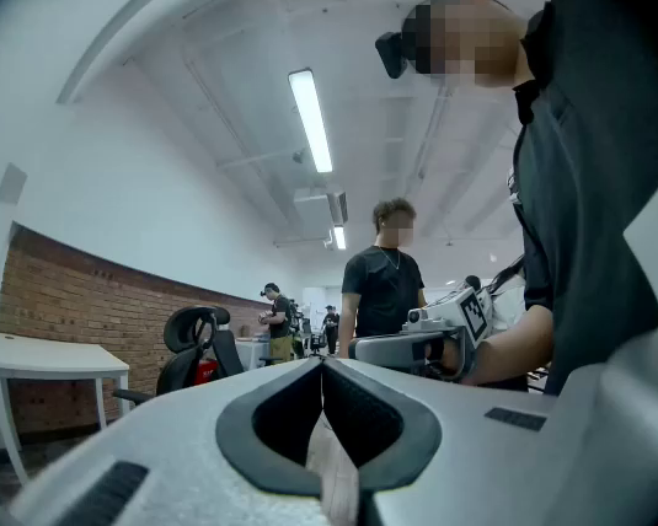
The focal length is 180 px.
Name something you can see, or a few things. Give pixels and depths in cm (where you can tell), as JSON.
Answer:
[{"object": "chair", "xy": [194, 347], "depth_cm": 54.8}, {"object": "desk", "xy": [51, 358]}]

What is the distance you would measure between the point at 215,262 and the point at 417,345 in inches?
105.05

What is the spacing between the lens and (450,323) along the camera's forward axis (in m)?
0.206

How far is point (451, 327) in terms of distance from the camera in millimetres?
195

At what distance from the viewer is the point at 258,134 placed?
2.000 m

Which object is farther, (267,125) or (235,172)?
(235,172)

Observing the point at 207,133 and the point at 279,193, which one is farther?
the point at 279,193

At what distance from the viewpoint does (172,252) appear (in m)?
1.594

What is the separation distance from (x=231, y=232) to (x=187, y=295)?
1.182m

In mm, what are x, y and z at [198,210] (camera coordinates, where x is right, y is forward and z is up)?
(-1593, 1951, 653)

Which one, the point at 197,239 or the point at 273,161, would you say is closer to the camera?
the point at 197,239

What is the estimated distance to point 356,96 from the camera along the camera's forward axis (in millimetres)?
1721

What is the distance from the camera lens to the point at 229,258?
2.575m

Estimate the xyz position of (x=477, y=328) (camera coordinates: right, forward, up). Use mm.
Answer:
(192, 197, -84)

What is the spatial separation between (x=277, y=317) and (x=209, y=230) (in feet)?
4.797

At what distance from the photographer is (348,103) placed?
1811 mm

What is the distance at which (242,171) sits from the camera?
8.129ft

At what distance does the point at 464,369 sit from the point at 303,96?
2.005 metres
